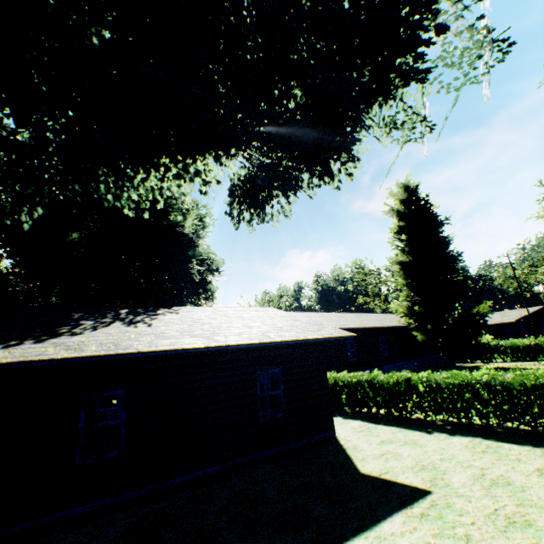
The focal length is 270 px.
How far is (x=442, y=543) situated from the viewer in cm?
445

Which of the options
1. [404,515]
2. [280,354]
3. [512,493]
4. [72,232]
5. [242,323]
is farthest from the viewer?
[72,232]

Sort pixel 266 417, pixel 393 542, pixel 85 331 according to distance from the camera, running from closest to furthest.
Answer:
pixel 393 542 < pixel 85 331 < pixel 266 417

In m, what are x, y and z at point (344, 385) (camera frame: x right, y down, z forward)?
(3.71, 5.79, 13.88)

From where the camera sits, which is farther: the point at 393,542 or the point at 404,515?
the point at 404,515

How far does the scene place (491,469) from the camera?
6645 mm

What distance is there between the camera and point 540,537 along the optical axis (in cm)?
436

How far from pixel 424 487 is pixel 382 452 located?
2256 millimetres

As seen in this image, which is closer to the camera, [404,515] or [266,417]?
[404,515]

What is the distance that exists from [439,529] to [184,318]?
31.4ft

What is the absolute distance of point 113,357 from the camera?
6.58 m

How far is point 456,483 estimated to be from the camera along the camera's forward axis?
20.3ft

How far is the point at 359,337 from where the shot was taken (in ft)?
76.8

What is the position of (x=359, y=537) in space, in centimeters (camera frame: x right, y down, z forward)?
(153, 466, 477)

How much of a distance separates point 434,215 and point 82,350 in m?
32.4

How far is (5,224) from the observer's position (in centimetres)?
2081

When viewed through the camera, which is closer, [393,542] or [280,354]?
[393,542]

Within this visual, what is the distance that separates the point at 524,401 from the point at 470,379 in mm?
1492

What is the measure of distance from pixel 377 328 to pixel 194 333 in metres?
21.2

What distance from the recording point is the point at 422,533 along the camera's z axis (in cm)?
472

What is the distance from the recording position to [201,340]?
26.7 ft

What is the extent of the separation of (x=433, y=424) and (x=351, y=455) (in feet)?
14.2

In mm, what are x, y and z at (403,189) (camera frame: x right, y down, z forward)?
(14809, -9345, 30672)
